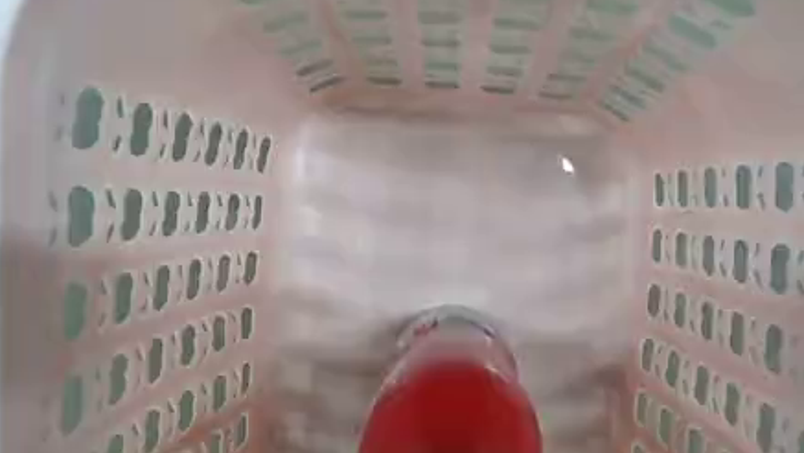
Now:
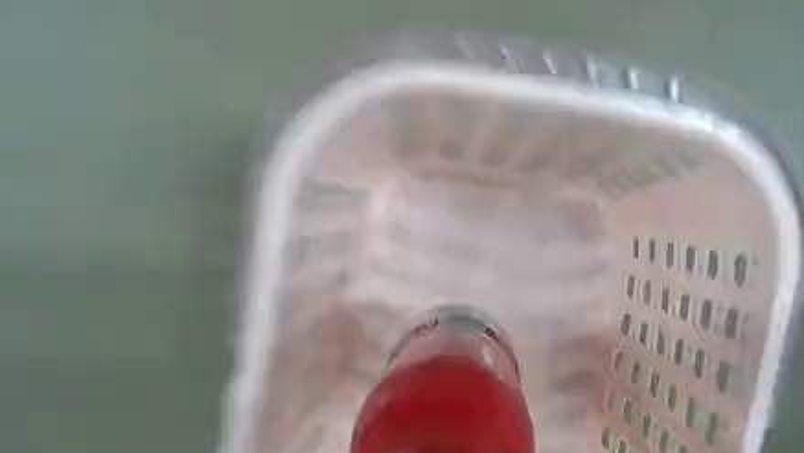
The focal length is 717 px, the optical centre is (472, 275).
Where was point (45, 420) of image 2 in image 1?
out of view
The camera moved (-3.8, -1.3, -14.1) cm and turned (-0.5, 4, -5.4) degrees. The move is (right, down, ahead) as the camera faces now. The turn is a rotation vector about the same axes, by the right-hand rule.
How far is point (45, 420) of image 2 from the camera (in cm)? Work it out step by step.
In image 1: out of view, so can't triangulate
Depth ≈ 43.5 cm
